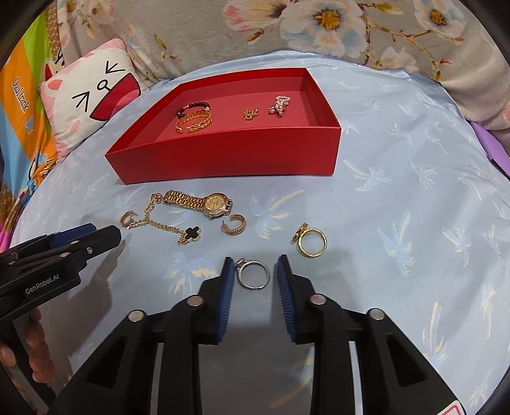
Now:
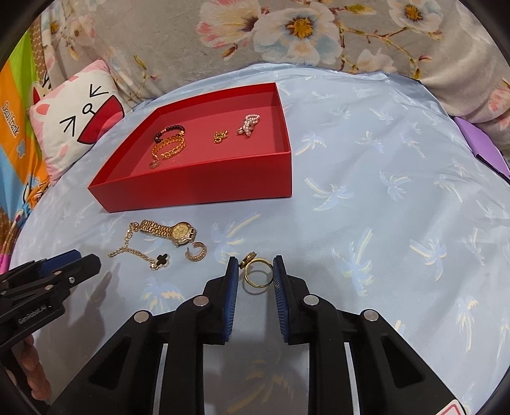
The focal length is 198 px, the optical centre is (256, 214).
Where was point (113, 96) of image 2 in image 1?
[130, 74]
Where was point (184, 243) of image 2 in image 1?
[219, 215]
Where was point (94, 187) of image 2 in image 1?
[113, 154]
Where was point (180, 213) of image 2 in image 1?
[211, 185]
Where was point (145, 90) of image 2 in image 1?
[164, 70]
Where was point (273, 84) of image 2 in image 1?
[303, 69]
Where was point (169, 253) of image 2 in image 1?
[200, 226]
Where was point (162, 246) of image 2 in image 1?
[191, 219]
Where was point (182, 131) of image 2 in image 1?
[208, 107]
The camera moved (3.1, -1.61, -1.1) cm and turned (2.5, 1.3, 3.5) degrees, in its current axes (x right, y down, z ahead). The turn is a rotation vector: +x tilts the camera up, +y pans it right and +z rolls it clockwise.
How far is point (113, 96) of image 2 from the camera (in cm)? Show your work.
In image 1: (130, 74)
Lens distortion: too large to triangulate
Estimated depth ≈ 42.9 cm
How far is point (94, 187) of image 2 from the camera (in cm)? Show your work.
In image 1: (113, 154)
Lens distortion: too large to triangulate
Estimated depth ≈ 17.6 cm
